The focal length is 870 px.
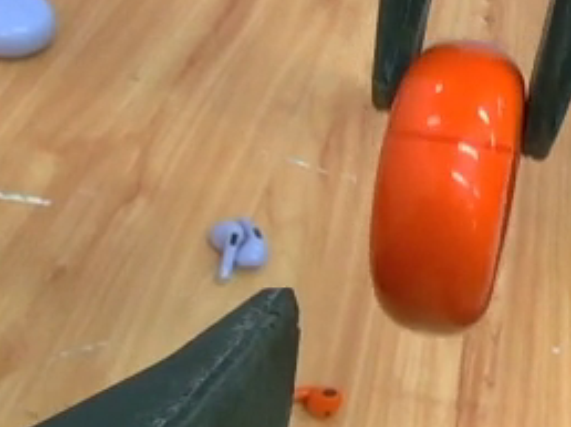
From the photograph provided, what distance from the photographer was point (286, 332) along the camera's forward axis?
14.2 centimetres

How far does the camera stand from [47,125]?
473 millimetres

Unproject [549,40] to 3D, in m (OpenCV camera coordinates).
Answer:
(0.041, -0.027, 0.129)

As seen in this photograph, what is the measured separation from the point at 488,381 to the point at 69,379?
19.1cm

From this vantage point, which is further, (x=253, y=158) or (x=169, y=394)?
(x=253, y=158)

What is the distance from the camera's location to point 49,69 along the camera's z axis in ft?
1.643

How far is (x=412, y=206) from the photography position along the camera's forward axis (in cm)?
12.3

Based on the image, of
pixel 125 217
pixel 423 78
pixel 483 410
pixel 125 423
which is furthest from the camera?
pixel 125 217

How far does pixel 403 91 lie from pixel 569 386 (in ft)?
1.094

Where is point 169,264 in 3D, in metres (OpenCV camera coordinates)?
(-0.053, 0.024, 0.427)

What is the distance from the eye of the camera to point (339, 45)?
1.878 ft

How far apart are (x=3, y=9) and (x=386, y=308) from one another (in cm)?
41.6

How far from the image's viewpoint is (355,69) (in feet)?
1.834

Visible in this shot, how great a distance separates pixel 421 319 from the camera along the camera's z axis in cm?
13.1

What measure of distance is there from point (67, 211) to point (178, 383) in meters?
0.346

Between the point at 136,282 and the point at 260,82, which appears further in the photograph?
the point at 260,82

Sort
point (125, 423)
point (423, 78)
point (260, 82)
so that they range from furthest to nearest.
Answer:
1. point (260, 82)
2. point (423, 78)
3. point (125, 423)

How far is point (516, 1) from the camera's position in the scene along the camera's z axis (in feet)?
2.168

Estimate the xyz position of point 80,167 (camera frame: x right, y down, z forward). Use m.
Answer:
(-0.100, -0.023, 0.458)

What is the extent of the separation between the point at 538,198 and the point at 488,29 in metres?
0.169

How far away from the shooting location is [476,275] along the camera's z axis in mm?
125

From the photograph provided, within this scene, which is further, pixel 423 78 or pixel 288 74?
pixel 288 74

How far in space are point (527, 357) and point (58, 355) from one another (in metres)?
0.222
